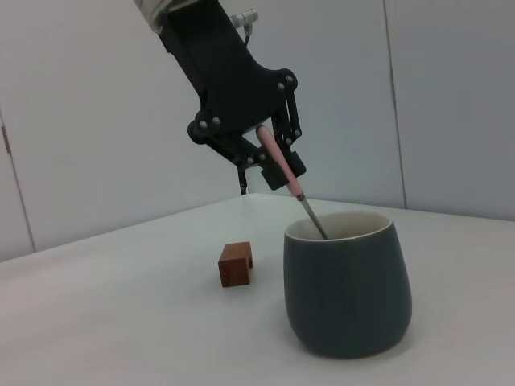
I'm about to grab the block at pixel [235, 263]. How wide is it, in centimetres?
3.9 centimetres

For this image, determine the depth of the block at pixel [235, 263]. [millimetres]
543 millimetres

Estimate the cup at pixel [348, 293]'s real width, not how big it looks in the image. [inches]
3.7 inches

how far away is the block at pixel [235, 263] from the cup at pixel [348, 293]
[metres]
0.217 metres

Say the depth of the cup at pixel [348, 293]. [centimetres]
34.6 centimetres

